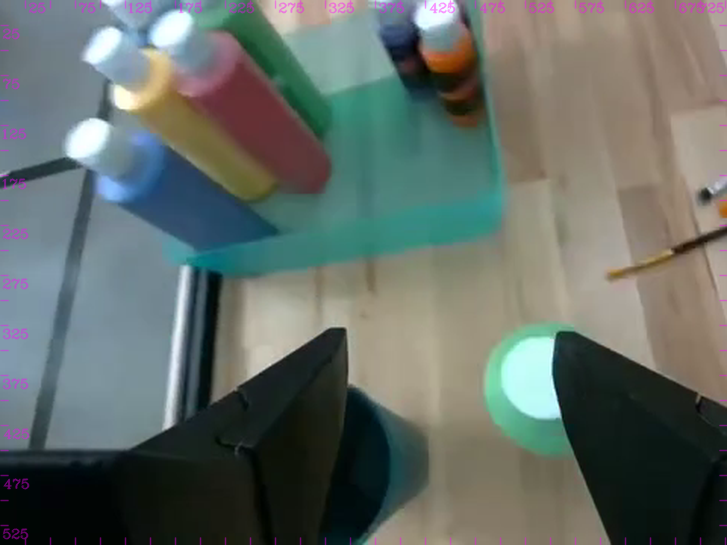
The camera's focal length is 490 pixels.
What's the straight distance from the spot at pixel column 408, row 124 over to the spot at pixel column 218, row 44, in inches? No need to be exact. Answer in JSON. {"value_in": 7}
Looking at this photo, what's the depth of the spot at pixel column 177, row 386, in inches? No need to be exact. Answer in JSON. {"value_in": 16}
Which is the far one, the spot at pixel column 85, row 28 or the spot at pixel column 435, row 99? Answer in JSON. {"value": "spot at pixel column 85, row 28"}
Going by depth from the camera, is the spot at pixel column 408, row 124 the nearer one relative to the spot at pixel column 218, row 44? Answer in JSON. {"value": false}
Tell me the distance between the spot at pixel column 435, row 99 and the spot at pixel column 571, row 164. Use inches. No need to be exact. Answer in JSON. {"value_in": 5}
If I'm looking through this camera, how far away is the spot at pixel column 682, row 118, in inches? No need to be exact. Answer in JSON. {"value_in": 13}
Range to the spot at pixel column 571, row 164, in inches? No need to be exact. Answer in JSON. {"value_in": 14}
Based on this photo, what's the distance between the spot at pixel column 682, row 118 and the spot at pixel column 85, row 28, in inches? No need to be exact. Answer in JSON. {"value_in": 105}
